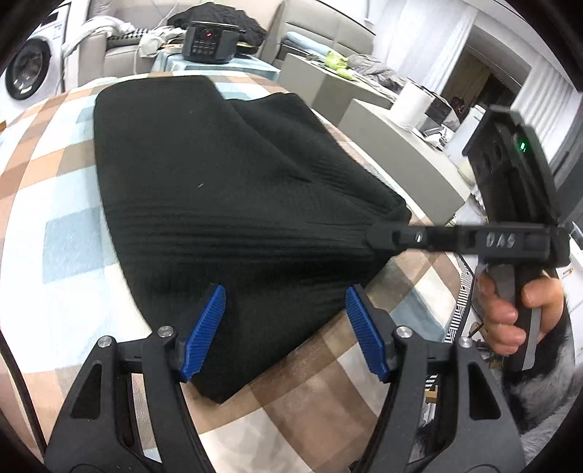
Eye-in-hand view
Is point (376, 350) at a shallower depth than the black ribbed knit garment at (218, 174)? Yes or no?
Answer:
yes
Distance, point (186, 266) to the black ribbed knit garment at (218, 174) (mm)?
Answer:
That's roughly 90mm.
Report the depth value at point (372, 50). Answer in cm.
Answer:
Maybe 267.2cm.
